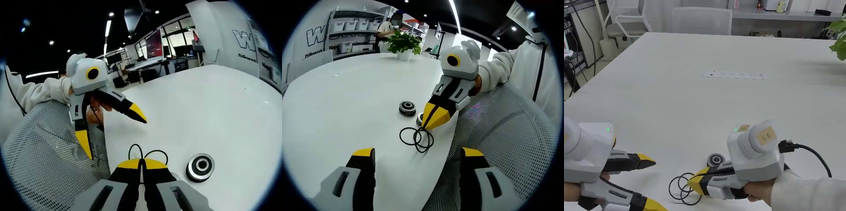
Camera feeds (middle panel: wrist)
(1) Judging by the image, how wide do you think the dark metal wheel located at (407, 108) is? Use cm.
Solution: 4.0 cm
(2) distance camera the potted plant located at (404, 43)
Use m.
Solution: 0.699 m
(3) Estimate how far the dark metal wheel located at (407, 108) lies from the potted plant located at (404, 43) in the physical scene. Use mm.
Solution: 766 mm
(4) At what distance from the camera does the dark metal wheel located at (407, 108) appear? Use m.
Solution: 0.221 m
